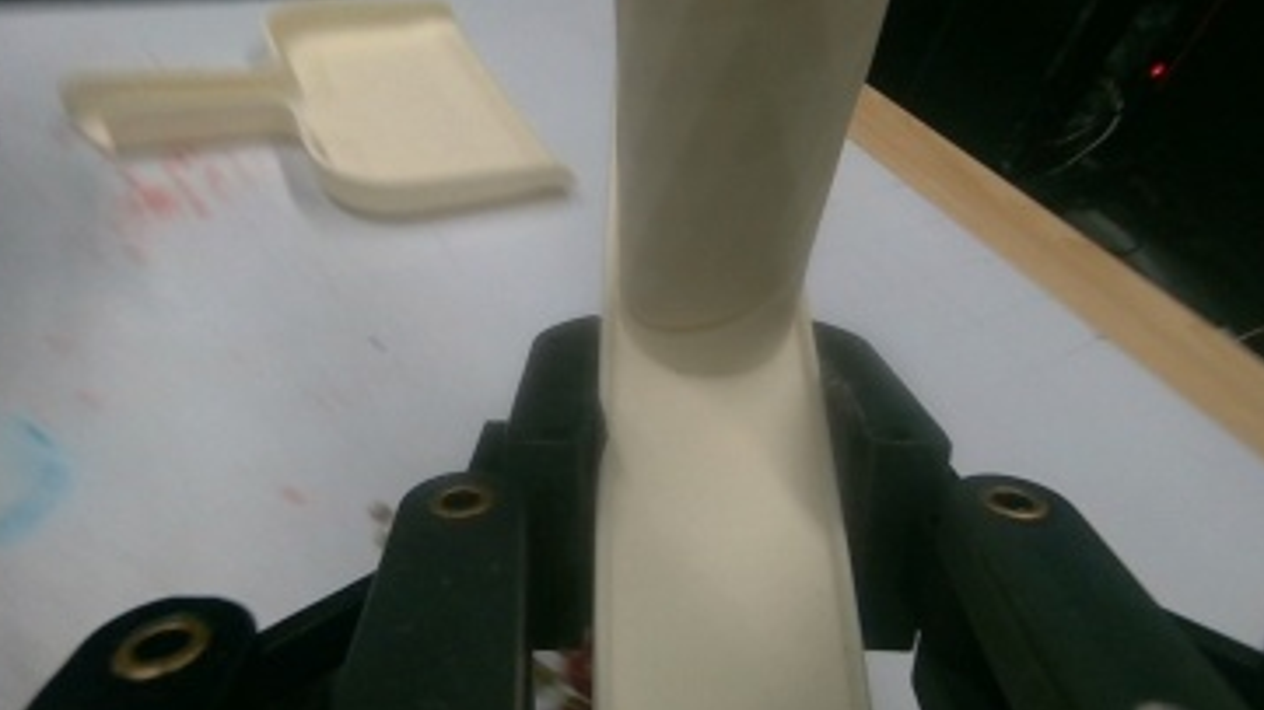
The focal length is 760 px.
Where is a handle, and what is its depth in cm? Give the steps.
Pixel: (145, 106)
Edge pixels: (179, 76), (181, 142)
Size in pixels = sqrt((181 - 179)^2 + (142 - 76)^2) = 66 px
Physical size ≈ 2.8 cm
Depth = focal length * physical size / size in pixels = 760 * 2.8 / 66 = 32.2 cm
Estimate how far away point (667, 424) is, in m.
0.09
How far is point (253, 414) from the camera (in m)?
0.23
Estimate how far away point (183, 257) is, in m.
0.27
